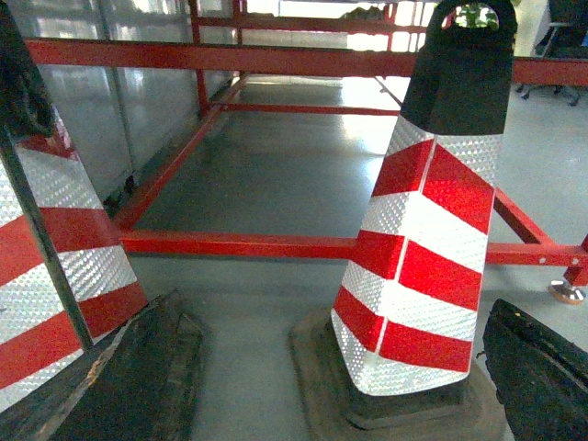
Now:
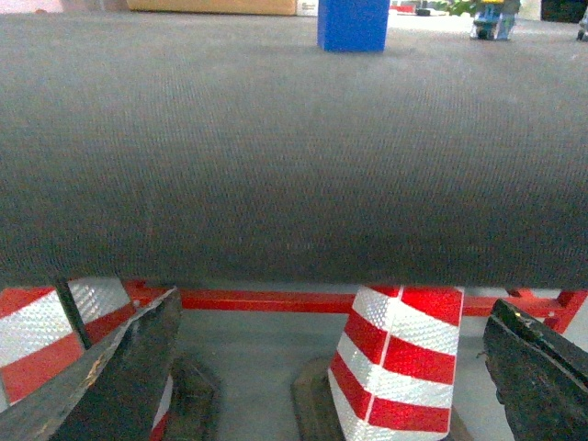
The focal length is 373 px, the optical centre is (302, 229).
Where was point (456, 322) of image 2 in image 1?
[485, 229]
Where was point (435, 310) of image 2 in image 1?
[461, 209]
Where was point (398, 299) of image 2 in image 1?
[419, 192]
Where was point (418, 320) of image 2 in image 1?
[442, 221]
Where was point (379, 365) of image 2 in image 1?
[394, 280]
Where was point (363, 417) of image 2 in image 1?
[373, 348]
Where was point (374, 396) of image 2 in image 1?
[387, 320]
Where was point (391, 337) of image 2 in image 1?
[410, 243]
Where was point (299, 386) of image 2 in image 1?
[298, 335]
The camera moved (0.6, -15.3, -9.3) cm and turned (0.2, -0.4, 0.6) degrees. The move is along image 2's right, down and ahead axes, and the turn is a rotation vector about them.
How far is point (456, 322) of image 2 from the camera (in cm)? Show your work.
Match in image 1: (485, 229)
Lens distortion: small
With the camera's turn undone = (485, 229) rotated by (-0.2, 0.4, -0.6) degrees = (488, 228)
Disparity in y = 228 - 322 = -94 px
Pixels from centre = 228 - 229 = -1 px
Depth = (focal length × move down - pixels from centre × move ahead) / disparity = (373 × (-15.3) - (-1) × (-9.3)) / (-94) = (-5706.9 - 9.3) / (-94) = -5716.2 / (-94) = 60.8 cm
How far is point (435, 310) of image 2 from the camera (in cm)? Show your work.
Match in image 1: (461, 209)
Lens distortion: small
With the camera's turn undone = (461, 209) rotated by (-0.2, 0.4, -0.6) degrees = (464, 209)
Disparity in y = 209 - 310 = -101 px
Pixels from centre = 209 - 229 = -20 px
Depth = (focal length × move down - pixels from centre × move ahead) / disparity = (373 × (-15.3) - (-20) × (-9.3)) / (-101) = (-5706.9 - 186) / (-101) = -5892.9 / (-101) = 58.3 cm
